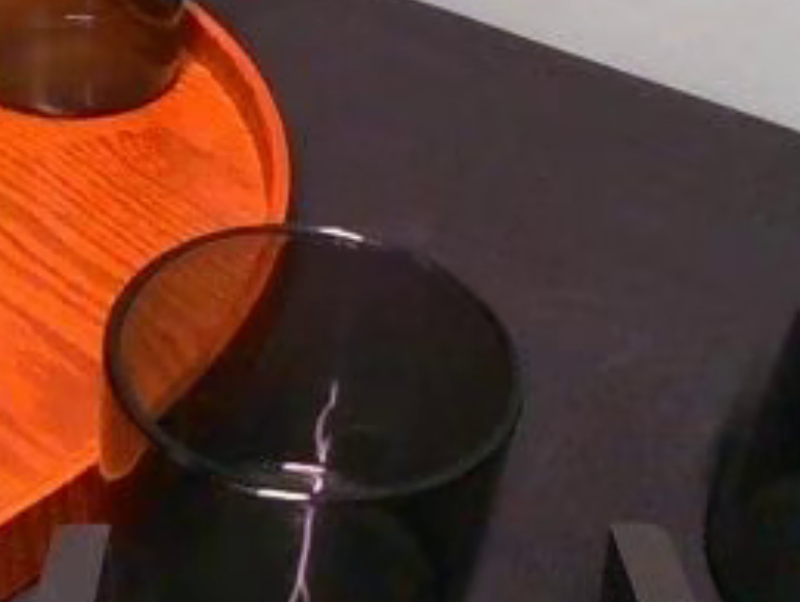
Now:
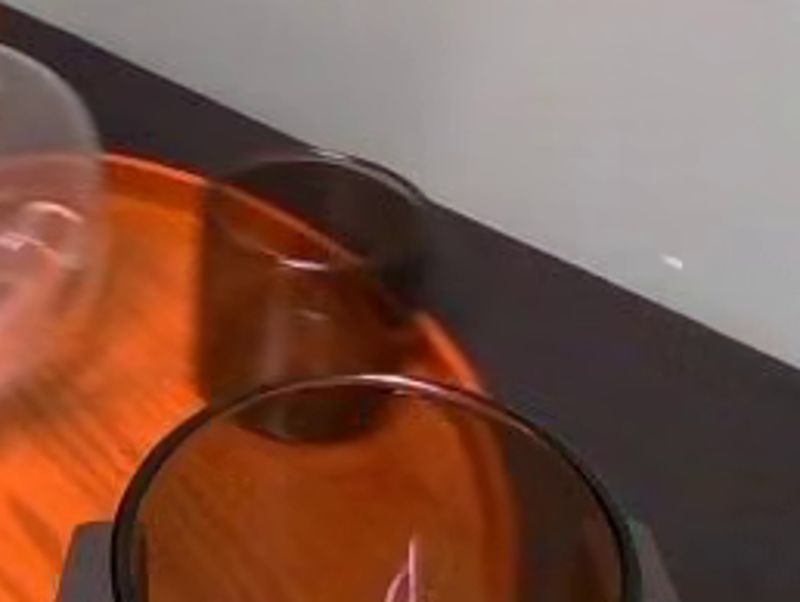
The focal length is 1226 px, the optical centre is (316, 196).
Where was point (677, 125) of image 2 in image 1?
out of view
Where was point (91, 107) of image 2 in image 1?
out of view
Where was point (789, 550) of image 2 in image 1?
[541, 183]
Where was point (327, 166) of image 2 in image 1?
out of view
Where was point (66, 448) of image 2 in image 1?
out of view
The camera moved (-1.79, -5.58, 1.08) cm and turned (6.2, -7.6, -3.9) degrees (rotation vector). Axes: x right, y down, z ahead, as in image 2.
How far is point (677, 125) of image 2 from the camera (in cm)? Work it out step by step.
Match in image 1: out of view, so can't triangulate
Depth: about 42.3 cm
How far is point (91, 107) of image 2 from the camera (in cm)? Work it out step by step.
Match in image 1: out of view, so can't triangulate
Depth: about 53.6 cm
